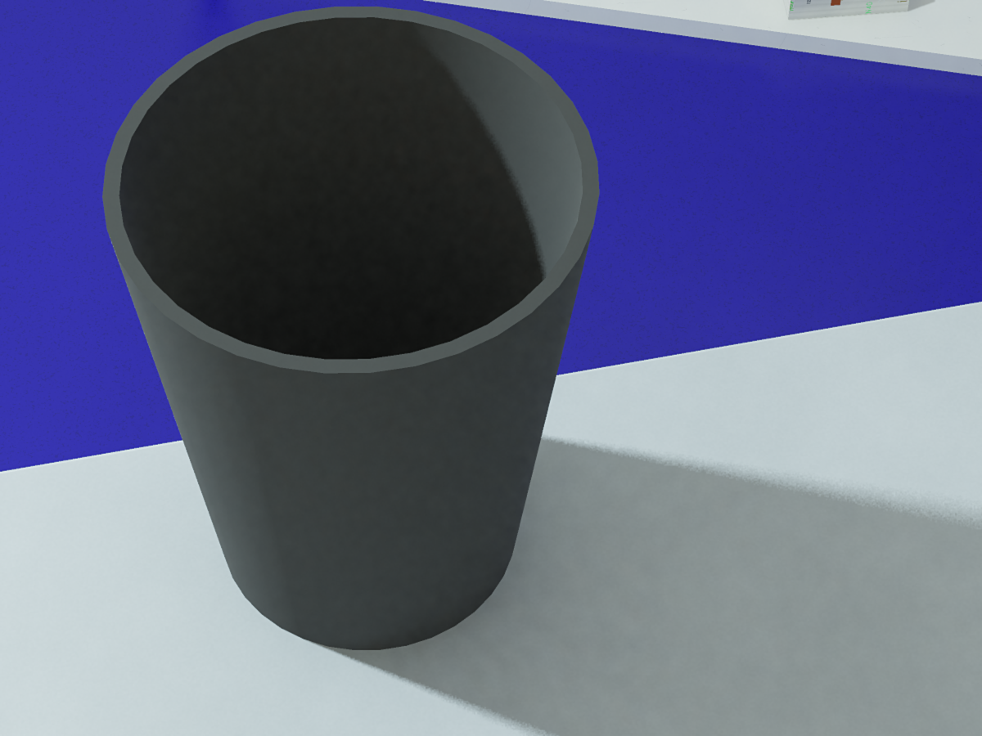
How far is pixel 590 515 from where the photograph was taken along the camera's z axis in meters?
0.564

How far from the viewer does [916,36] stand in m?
1.690

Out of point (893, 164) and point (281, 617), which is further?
point (893, 164)

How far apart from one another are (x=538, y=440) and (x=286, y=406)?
7.4 centimetres

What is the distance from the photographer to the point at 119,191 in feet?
1.557

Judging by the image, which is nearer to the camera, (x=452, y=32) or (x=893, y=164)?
(x=452, y=32)

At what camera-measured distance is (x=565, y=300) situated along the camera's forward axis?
1.549 feet

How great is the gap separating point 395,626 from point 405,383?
0.094m

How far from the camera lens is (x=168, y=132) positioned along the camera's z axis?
1.627ft

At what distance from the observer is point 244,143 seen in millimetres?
515

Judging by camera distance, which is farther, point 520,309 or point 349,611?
point 349,611

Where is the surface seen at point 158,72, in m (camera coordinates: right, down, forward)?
(-0.212, -0.188, 1.685)

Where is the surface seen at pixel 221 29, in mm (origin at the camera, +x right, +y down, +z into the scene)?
(-174, -219, 1709)

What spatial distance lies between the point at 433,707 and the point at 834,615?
8.6cm

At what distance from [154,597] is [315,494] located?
0.255 feet

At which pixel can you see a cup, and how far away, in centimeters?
(357, 252), 54.4 centimeters

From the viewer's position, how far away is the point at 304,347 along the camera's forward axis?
559mm

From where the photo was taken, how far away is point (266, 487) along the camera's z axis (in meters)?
0.491
